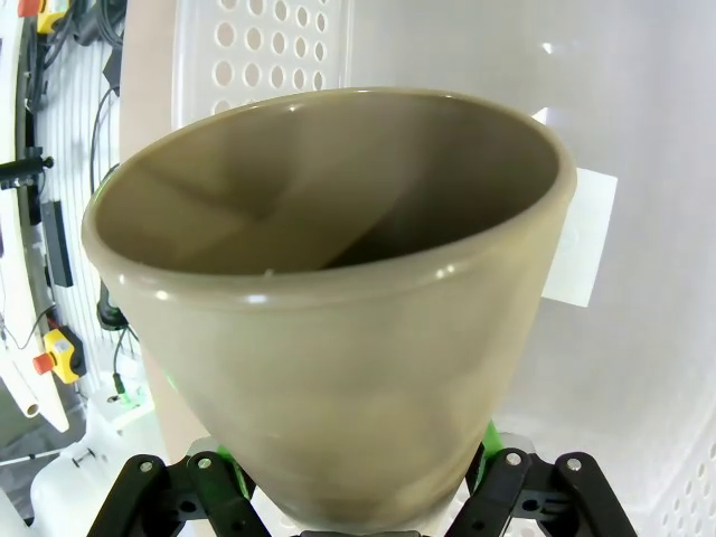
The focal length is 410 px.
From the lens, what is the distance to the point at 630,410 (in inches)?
5.62

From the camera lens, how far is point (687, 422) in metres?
0.13

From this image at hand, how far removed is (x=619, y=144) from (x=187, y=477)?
0.17m

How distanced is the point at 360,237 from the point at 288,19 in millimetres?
77

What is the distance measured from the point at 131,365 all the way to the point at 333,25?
562 mm

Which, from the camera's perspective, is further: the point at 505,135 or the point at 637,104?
the point at 637,104

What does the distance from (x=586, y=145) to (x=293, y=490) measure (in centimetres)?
14.3

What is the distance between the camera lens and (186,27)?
0.08 meters

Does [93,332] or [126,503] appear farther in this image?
[93,332]

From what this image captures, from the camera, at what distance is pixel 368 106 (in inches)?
3.81

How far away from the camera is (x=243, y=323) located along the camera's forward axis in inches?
1.92

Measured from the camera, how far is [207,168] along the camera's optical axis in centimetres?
9.1

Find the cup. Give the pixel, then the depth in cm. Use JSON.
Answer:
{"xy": [337, 370], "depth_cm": 5.3}

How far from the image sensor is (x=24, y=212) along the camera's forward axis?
550mm

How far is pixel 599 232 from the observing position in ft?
0.43

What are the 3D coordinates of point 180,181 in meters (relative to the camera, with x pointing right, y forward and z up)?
(-0.042, 0.086, 0.023)

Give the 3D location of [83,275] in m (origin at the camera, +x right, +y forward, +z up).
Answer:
(-0.450, 0.552, 0.011)

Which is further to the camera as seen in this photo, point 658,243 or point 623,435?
point 623,435
